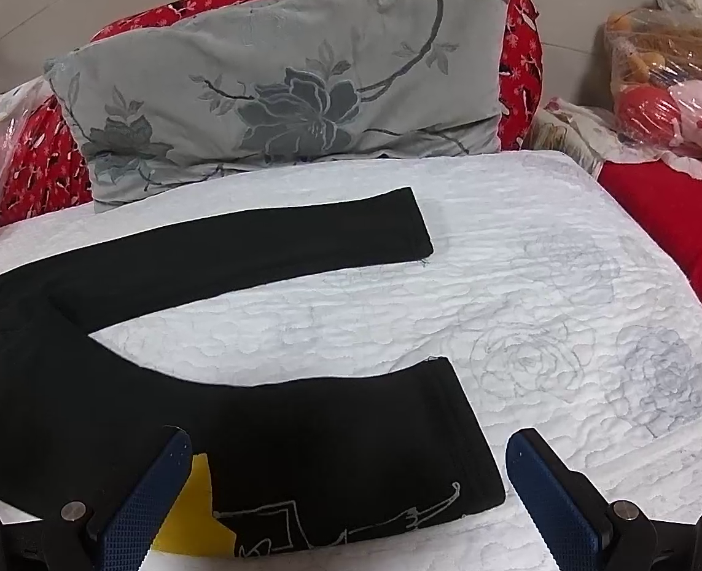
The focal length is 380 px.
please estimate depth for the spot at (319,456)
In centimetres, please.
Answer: approx. 19.9 cm
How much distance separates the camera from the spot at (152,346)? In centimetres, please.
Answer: approx. 27.1 cm
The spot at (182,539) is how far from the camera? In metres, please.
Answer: approx. 0.164 m
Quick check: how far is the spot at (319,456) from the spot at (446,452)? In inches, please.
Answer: approx. 2.8 in
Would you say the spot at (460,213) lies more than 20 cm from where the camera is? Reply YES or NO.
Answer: YES
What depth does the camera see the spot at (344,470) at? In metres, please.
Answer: approx. 0.192 m
